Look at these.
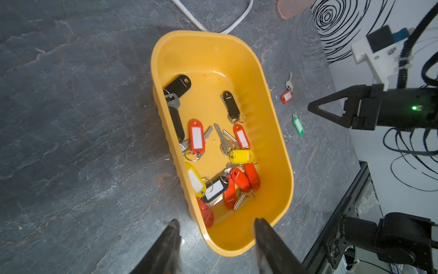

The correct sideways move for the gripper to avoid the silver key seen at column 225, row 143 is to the left.
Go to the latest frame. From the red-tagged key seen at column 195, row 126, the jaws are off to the right as seen in the photo.
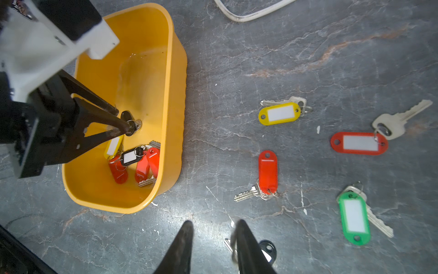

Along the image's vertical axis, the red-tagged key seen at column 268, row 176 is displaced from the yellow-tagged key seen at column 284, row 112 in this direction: down.
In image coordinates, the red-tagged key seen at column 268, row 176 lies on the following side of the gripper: right.
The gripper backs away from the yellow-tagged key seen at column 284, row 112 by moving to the left.
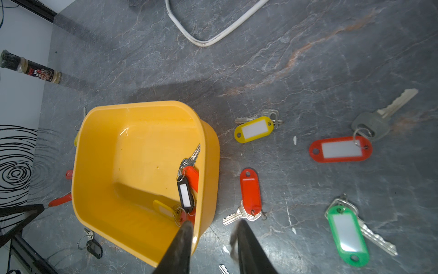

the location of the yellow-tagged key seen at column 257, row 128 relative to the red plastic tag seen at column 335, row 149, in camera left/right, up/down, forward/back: 0.067 m to the left, 0.021 m up and 0.035 m forward
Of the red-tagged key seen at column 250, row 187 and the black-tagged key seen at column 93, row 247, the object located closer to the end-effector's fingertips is the red-tagged key.
